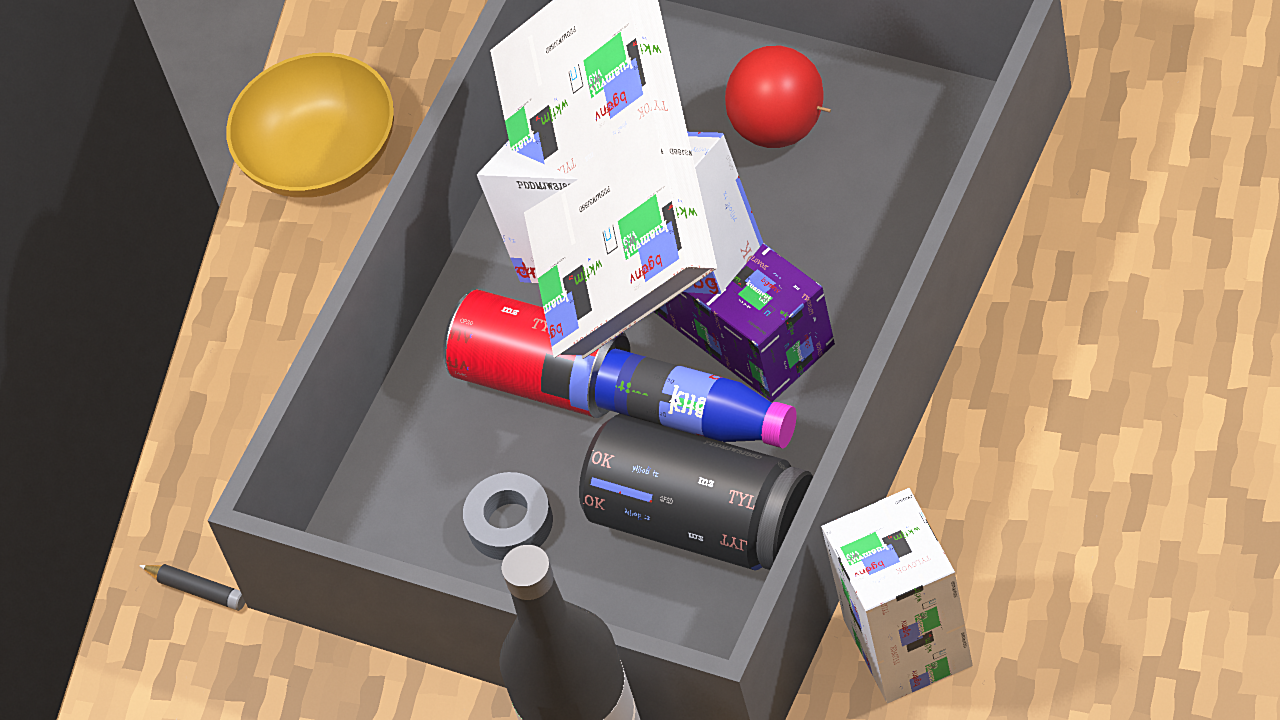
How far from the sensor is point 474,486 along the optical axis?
307.1cm

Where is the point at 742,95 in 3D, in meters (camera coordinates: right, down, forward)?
(0.075, -0.194, 3.144)

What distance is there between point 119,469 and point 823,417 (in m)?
0.879

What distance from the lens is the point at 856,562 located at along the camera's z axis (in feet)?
9.319

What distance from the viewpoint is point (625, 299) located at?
2.940 m

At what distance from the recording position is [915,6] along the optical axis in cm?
315.7

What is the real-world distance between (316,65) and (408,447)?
0.345 metres

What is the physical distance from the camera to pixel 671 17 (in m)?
3.278

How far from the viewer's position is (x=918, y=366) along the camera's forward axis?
3.006 metres

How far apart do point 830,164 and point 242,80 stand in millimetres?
1460

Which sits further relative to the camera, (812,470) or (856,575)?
(812,470)

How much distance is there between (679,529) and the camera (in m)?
2.961

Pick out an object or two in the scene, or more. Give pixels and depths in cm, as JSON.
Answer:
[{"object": "bottle", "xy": [690, 400], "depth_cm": 296.8}, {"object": "jar", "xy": [690, 491], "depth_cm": 295.1}]

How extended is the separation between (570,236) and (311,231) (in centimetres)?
30.3

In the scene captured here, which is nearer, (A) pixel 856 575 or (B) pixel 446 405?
(A) pixel 856 575

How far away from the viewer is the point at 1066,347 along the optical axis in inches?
120.48

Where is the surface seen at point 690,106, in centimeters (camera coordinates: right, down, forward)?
(3.8, -19.1, 322.8)

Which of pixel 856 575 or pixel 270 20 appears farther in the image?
pixel 270 20
